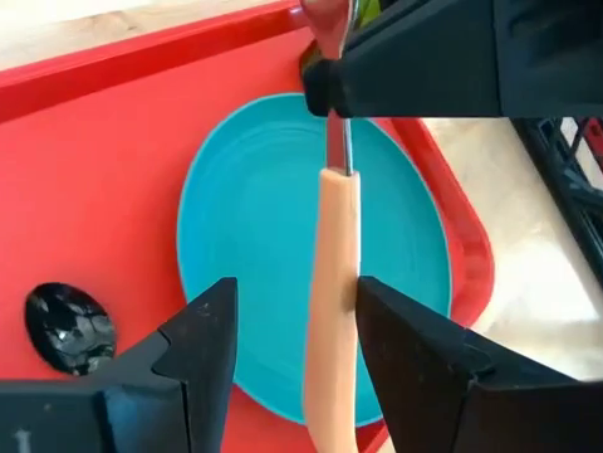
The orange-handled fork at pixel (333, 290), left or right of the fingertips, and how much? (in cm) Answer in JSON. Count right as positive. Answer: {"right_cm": 0.9}
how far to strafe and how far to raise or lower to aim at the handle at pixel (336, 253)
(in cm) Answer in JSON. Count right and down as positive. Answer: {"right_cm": 0.9, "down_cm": -1.4}
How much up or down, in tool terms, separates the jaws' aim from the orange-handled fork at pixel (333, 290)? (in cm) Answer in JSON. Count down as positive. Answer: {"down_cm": -0.5}
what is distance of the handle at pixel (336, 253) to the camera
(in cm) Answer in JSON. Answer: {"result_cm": 10.4}
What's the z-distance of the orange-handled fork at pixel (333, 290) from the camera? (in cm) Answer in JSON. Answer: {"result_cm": 10.6}
